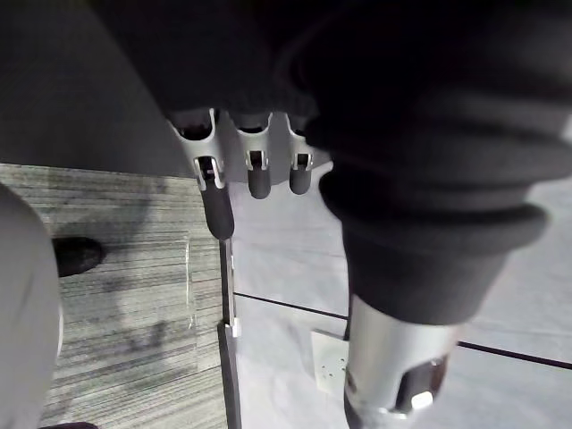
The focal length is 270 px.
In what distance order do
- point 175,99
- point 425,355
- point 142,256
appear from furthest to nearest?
point 142,256
point 175,99
point 425,355

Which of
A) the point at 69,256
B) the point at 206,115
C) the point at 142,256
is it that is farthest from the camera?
the point at 142,256

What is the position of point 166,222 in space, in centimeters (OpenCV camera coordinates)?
(-26.9, -0.1, 58.0)

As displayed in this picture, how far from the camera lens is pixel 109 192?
52.0cm

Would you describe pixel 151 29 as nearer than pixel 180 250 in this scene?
Yes

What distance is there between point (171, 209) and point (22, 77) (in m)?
0.455

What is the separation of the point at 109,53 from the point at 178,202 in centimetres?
48.2

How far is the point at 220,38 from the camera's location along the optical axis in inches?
2.41

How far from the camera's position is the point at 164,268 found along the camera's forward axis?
57.6 cm

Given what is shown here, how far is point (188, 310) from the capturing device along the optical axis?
607mm

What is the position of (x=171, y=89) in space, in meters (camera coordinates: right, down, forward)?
(-0.035, -0.039, 0.079)

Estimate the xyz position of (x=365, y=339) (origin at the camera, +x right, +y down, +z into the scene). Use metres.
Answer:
(0.018, 0.028, 0.066)

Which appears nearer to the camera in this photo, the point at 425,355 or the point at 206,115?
the point at 425,355

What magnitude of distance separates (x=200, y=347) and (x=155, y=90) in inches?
25.83

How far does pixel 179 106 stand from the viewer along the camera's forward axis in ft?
0.287

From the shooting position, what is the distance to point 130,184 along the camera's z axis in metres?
0.540

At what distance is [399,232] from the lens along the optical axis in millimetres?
51

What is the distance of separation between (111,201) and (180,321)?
28.6cm

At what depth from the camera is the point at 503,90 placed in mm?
40

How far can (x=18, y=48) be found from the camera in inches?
5.07

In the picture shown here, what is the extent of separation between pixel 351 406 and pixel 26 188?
0.598 meters

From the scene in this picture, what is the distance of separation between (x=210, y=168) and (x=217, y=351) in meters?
0.628

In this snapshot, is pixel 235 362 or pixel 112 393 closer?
pixel 112 393
